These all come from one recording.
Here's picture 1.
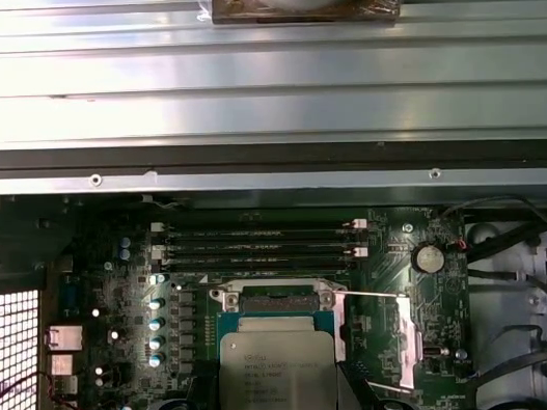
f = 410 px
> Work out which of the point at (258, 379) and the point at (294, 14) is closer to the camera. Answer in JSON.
{"result": "point at (258, 379)"}
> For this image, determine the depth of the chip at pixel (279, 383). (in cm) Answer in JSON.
{"result_cm": 14.1}
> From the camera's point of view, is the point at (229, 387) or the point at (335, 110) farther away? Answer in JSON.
{"result": "point at (335, 110)"}
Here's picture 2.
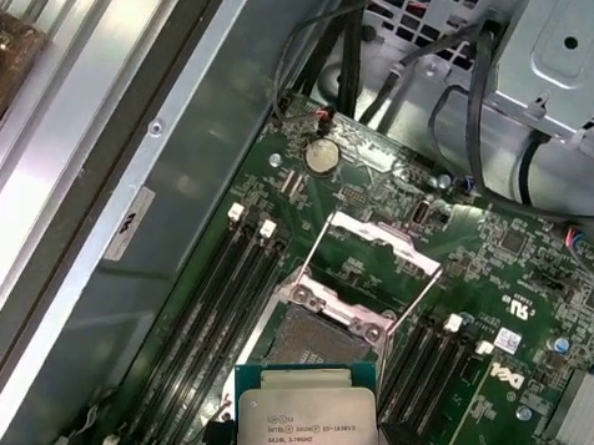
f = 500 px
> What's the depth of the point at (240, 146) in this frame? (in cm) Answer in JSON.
{"result_cm": 28.4}
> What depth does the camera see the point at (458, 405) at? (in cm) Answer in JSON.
{"result_cm": 26.0}
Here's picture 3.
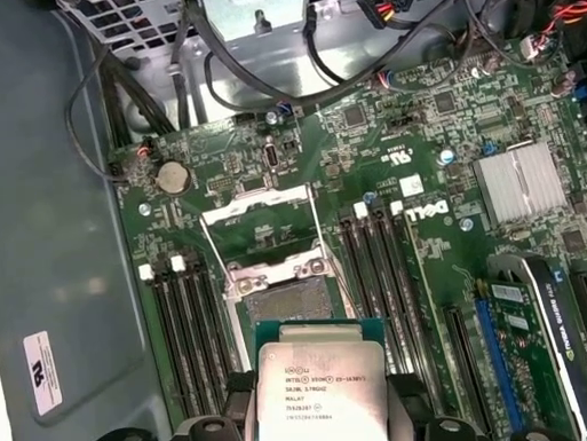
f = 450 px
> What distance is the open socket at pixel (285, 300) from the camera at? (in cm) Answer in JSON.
{"result_cm": 28.3}
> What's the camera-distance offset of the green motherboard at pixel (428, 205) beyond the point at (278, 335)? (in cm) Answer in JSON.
{"result_cm": 13.5}
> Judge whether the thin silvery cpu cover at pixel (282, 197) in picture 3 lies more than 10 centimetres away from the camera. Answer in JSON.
{"result": true}
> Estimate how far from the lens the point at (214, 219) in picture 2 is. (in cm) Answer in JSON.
{"result_cm": 29.2}
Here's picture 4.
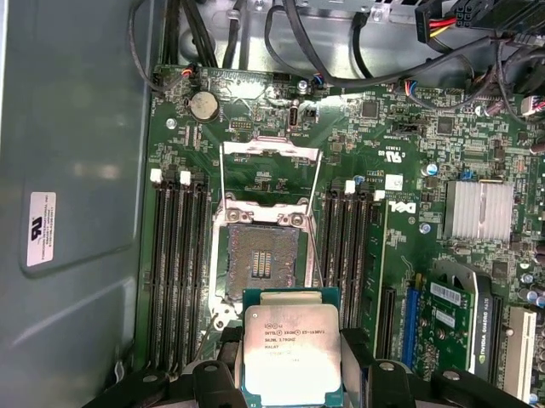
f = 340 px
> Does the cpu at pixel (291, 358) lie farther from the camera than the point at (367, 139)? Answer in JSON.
{"result": false}
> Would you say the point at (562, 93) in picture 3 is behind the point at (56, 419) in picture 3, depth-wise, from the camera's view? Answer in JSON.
{"result": true}
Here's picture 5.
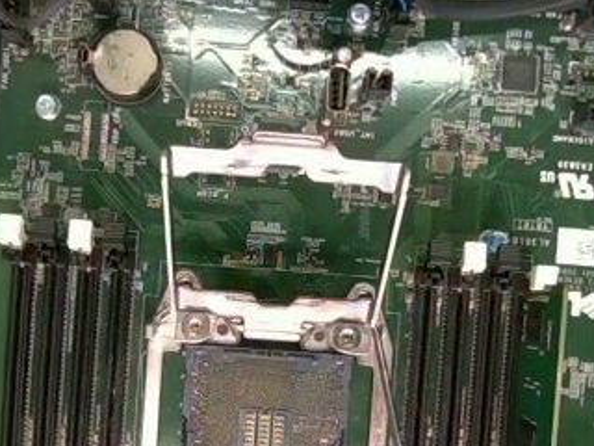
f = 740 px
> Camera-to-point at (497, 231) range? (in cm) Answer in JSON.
{"result_cm": 23.4}
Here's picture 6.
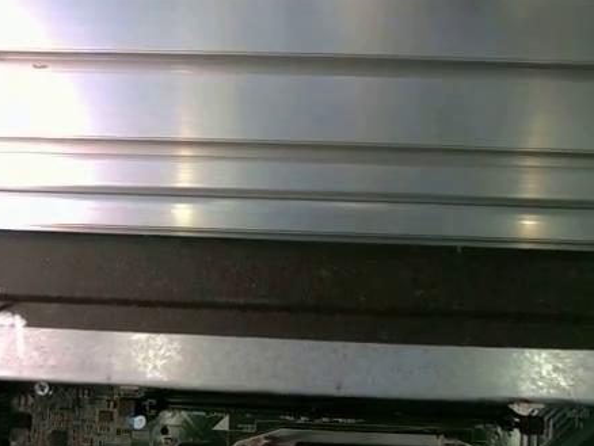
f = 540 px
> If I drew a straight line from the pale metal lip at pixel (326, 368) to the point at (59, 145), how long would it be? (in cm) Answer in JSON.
{"result_cm": 22.6}
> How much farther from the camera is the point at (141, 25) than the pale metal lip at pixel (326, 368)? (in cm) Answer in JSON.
{"result_cm": 18.7}
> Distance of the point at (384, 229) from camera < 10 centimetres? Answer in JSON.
{"result": false}
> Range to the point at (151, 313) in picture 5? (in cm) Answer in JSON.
{"result_cm": 22.6}
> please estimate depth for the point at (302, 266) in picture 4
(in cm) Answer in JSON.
{"result_cm": 25.1}
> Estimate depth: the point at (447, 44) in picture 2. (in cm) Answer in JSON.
{"result_cm": 29.2}
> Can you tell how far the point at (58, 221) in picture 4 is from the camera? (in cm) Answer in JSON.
{"result_cm": 15.2}
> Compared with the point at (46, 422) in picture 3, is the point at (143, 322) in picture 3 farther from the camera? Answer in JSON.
{"result": true}
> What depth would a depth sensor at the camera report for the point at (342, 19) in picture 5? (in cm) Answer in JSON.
{"result_cm": 23.9}
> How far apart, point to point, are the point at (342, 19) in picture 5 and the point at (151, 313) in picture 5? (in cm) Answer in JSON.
{"result_cm": 11.0}
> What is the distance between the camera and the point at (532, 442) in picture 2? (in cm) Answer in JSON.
{"result_cm": 27.8}
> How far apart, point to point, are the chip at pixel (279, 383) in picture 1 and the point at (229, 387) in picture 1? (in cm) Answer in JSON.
{"result_cm": 1.7}
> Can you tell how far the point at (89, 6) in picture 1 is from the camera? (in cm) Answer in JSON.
{"result_cm": 35.5}
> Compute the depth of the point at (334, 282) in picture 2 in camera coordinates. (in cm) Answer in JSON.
{"result_cm": 28.9}
